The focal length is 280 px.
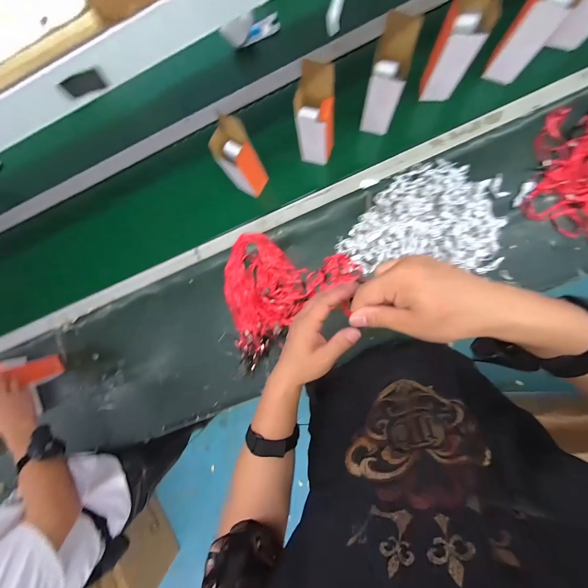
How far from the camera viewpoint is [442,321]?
239 mm

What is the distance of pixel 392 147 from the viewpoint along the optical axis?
2.744 ft

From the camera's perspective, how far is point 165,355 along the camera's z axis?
2.956 feet

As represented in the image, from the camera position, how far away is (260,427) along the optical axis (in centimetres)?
38.2

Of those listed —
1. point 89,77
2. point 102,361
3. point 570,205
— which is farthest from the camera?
point 102,361

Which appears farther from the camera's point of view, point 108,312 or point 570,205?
point 108,312

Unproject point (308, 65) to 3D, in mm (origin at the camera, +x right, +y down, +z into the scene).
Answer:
(26, -408, 492)

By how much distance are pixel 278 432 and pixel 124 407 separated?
667mm

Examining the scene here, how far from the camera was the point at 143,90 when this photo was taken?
0.79m

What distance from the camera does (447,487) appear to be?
0.23m

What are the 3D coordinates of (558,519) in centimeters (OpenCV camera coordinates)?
(17.9, 15.2, 18.6)

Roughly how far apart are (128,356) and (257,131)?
0.74 metres

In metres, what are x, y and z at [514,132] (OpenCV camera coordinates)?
(0.536, -0.392, 0.670)

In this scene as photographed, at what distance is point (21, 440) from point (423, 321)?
33.81 inches

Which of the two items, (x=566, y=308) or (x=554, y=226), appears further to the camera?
(x=554, y=226)

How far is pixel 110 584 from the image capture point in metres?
1.19

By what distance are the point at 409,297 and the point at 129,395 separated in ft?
2.91

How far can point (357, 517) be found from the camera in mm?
235

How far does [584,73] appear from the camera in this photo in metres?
0.66

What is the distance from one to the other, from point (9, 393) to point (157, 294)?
1.283 ft

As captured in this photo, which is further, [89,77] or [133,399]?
[133,399]

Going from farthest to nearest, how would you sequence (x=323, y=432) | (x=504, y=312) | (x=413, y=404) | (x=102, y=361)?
(x=102, y=361) > (x=323, y=432) > (x=413, y=404) > (x=504, y=312)

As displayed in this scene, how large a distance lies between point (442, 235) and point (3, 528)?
3.509 feet
